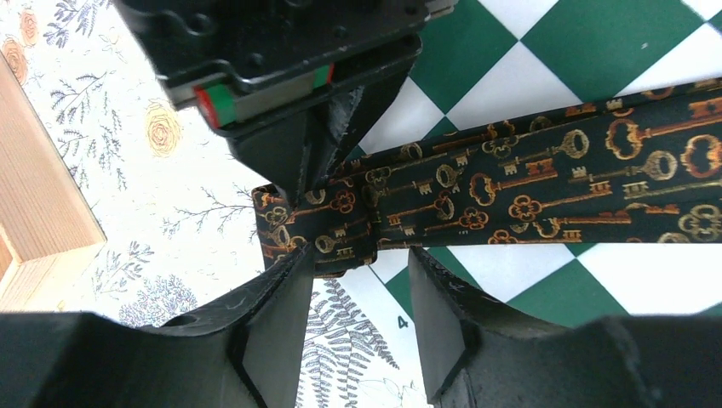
(1) Which direction and how far sideways to align the fingertips with the wooden box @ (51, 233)?
Solution: I'd say 21.9 cm to the left.
(2) How far is it, along the gripper's heading, from the fingertips to the wooden box?
Solution: 6.9 cm.
